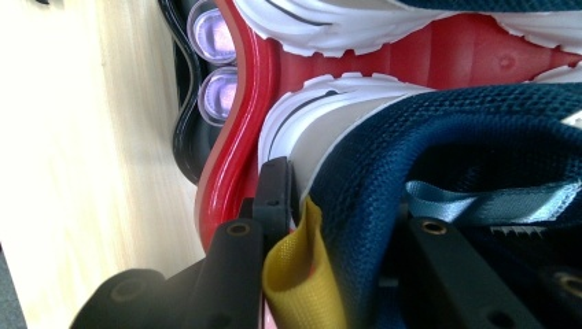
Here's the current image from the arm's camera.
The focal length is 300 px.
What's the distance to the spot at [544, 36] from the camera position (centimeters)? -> About 13.3 centimeters.
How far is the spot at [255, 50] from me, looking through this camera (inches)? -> About 5.5 inches.
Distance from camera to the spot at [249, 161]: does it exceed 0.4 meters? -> No.
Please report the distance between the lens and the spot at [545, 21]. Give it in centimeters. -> About 12.5 centimeters.
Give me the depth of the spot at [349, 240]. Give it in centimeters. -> About 7.2 centimeters.
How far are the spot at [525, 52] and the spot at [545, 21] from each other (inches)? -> About 0.7 inches.
